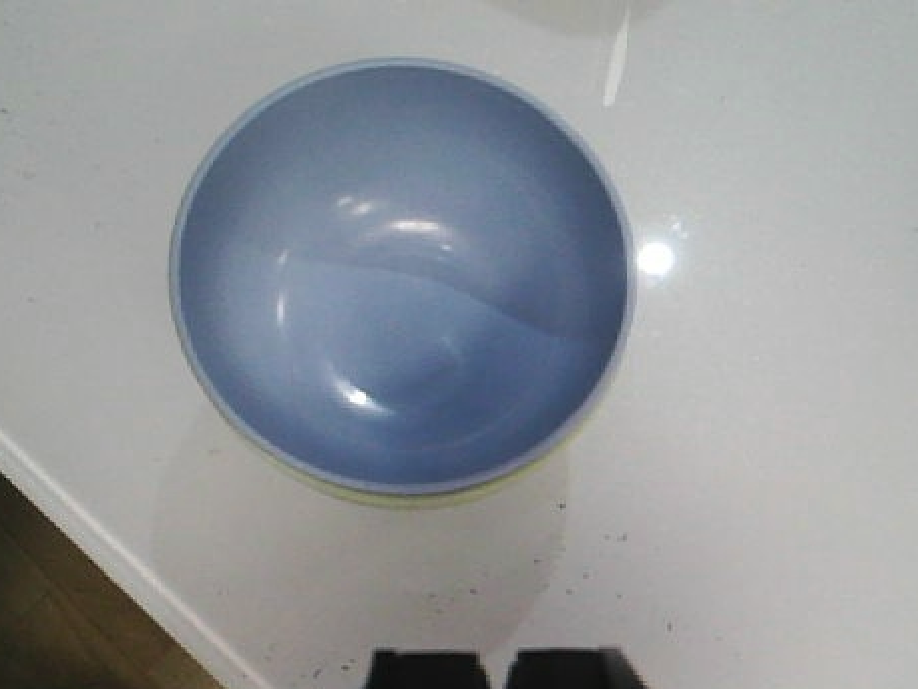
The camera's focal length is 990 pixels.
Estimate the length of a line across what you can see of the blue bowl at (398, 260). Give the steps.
True span ≈ 13.3 cm
Opposite edges: (171, 278), (629, 278)
Span in pixels = 629 - 171 = 458 px
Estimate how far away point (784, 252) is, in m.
0.374
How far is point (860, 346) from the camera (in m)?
0.361
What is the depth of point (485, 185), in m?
0.327
